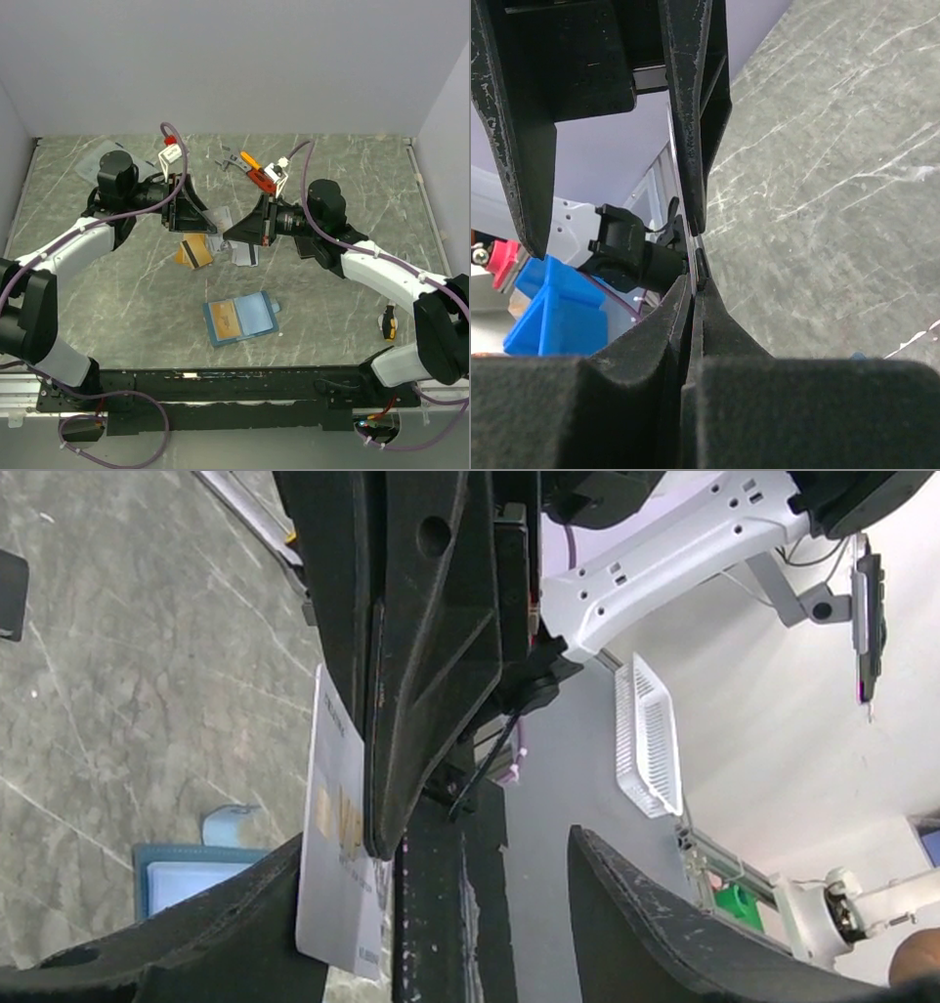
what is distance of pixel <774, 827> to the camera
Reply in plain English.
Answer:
Pixel <774, 827> has a depth from the camera of 220.3 centimetres.
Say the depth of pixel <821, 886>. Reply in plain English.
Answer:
Looking through the camera, pixel <821, 886> is about 104.3 centimetres away.
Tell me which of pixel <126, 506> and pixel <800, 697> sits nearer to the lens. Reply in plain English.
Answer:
In the comparison between pixel <126, 506> and pixel <800, 697>, the closer to the camera is pixel <126, 506>.
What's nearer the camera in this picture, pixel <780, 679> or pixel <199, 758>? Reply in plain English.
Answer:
Of pixel <780, 679> and pixel <199, 758>, the one in front from the camera's view is pixel <199, 758>.
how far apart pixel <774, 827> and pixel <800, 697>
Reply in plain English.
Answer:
Between pixel <774, 827> and pixel <800, 697>, the distance is 81.7 centimetres.
